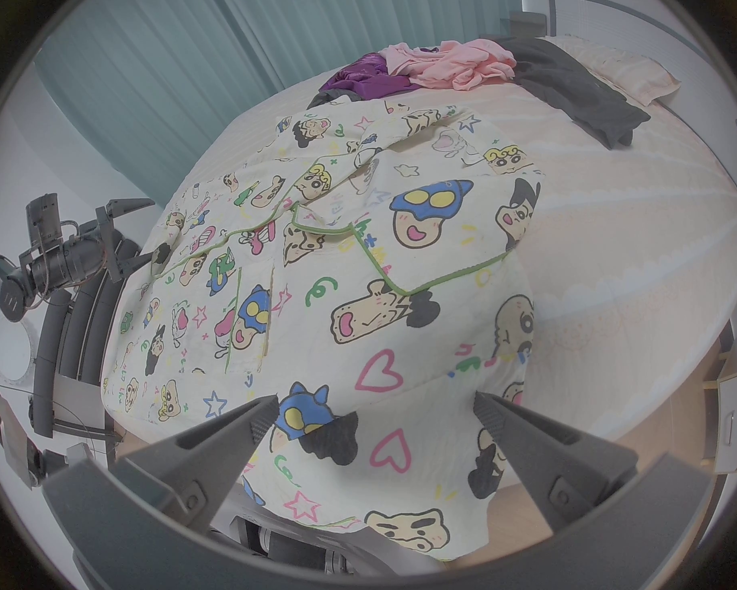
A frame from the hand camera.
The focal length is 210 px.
Which is closer to the camera if you compare pixel (302, 293) and pixel (223, 276)?
pixel (302, 293)
Which is closer to the camera if you compare pixel (471, 341) and pixel (470, 188)?
pixel (471, 341)
Which is closer to the camera if you compare pixel (344, 110) and pixel (284, 396)?
pixel (284, 396)
How far off is pixel (333, 237) from whoever took this picture? Use cm. Number only.
14.6
If I drew a straight line from pixel (223, 276) to pixel (333, 237), how long would it be? Use cm. Number only.
12.0
I'd like to know the distance between pixel (344, 110) and pixel (471, 341). Use cm. Number only.
30.4
